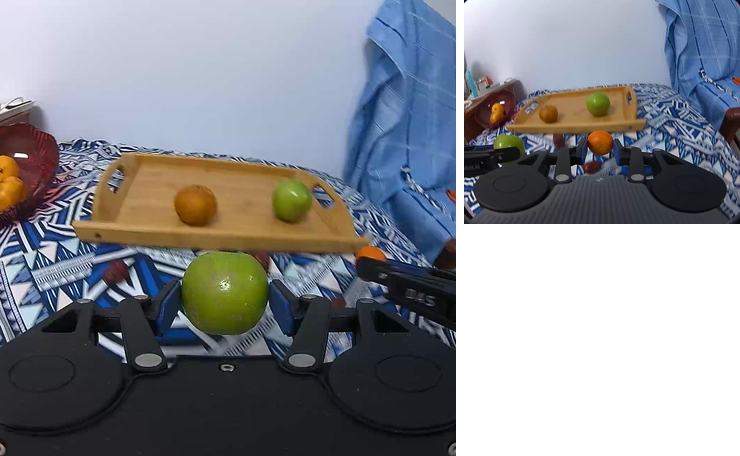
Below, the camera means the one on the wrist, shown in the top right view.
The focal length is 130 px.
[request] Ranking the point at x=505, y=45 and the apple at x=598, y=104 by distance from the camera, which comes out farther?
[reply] point at x=505, y=45
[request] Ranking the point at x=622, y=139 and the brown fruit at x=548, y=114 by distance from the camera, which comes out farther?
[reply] brown fruit at x=548, y=114
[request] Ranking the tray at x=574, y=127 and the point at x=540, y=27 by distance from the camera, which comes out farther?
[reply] point at x=540, y=27
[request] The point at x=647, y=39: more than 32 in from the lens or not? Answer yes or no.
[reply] no
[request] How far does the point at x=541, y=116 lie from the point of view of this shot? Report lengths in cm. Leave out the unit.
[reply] 31.2
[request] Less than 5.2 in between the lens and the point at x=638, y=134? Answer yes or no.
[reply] no
